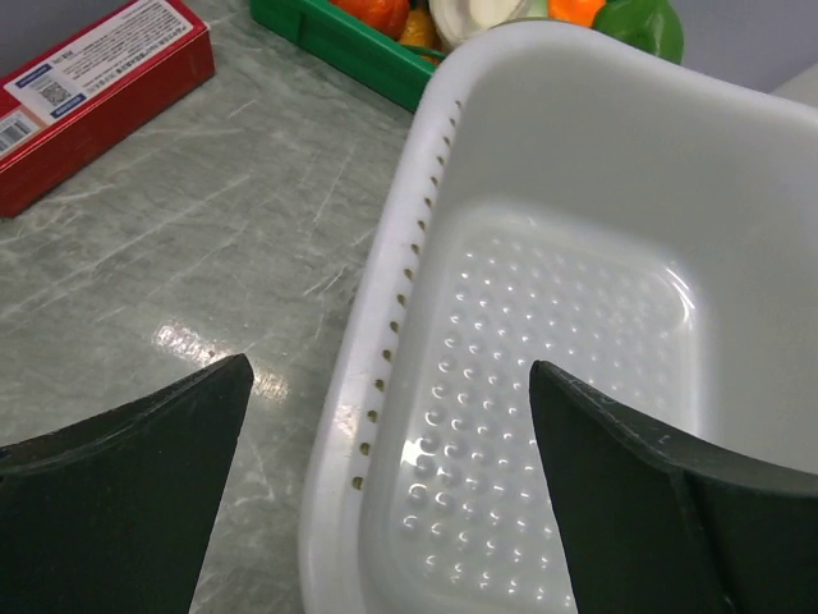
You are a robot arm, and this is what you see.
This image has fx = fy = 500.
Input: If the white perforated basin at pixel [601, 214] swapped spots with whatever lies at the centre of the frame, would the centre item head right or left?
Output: Right
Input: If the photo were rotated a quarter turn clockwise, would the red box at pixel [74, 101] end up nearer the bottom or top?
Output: Top
